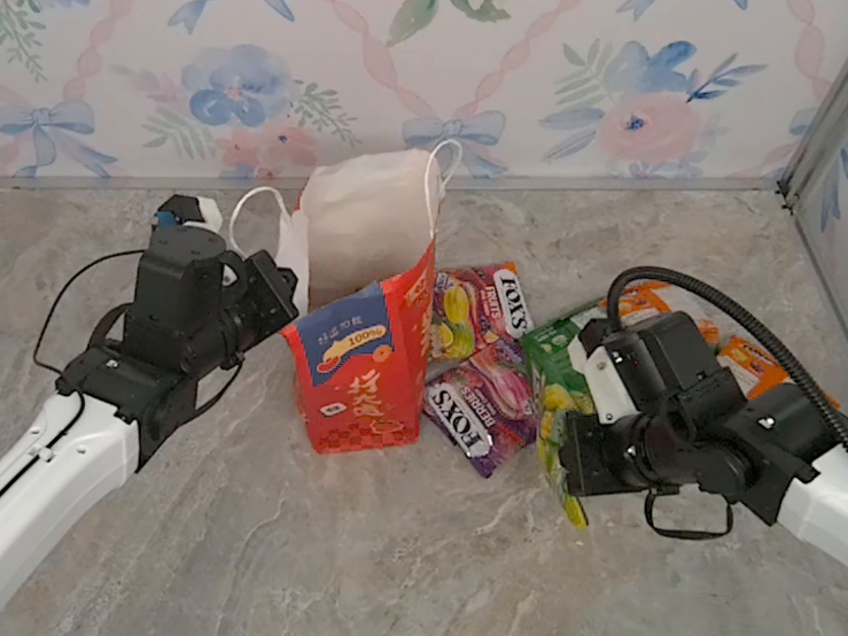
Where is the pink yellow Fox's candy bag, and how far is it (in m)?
(477, 310), 1.063 m
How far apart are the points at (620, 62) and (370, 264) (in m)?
0.438
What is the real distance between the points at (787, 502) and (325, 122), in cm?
80.8
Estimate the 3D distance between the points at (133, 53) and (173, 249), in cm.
56.8
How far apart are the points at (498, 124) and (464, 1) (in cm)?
20.4
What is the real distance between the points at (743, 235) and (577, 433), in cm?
62.6
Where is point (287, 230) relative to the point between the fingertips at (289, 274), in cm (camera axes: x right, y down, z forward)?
-0.3, -4.4, 1.6
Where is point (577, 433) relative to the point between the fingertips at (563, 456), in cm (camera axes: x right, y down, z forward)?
-1.5, -4.1, -10.1
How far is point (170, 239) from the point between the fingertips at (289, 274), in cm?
20.7
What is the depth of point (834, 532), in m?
0.514
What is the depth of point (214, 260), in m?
0.622
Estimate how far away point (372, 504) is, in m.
0.931
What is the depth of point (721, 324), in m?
1.079
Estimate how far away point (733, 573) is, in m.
0.886
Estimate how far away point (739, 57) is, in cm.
111.0
